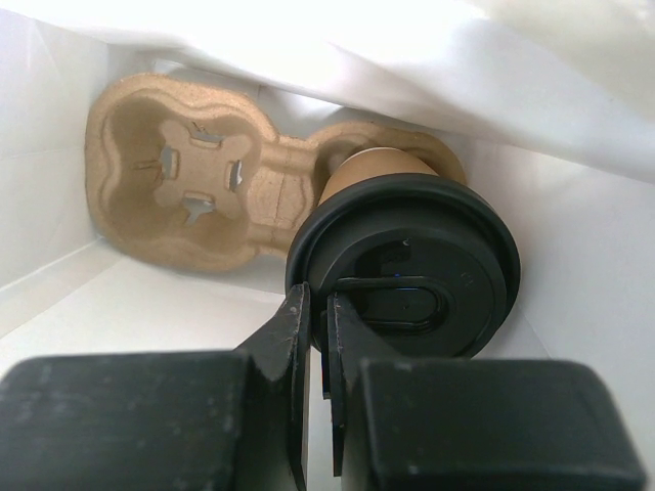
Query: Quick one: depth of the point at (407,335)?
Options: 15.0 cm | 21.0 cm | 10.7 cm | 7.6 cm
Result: 15.0 cm
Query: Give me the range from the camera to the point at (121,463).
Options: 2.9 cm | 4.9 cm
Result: 2.9 cm
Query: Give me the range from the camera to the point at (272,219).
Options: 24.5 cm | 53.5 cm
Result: 24.5 cm
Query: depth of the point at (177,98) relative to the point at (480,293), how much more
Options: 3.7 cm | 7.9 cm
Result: 7.9 cm
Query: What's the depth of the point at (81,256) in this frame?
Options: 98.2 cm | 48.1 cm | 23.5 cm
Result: 23.5 cm
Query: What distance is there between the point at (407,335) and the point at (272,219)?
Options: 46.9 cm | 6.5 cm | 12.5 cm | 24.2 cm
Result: 12.5 cm
